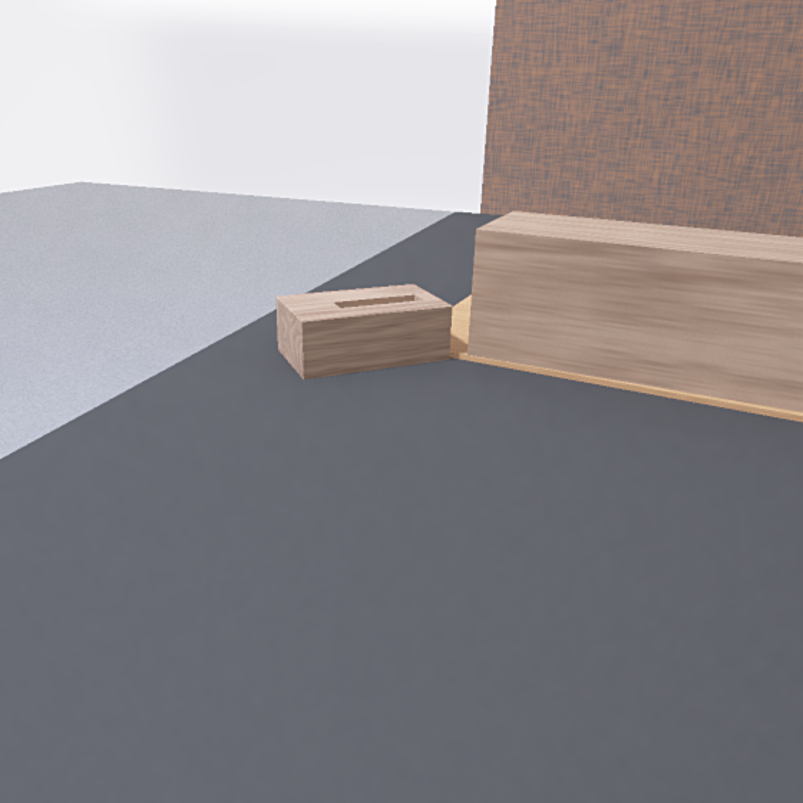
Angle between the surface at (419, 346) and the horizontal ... 90 degrees
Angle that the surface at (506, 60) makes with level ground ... 90 degrees
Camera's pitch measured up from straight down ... 66 degrees
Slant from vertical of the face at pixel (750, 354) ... 0 degrees
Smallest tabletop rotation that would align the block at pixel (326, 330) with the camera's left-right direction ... 25 degrees
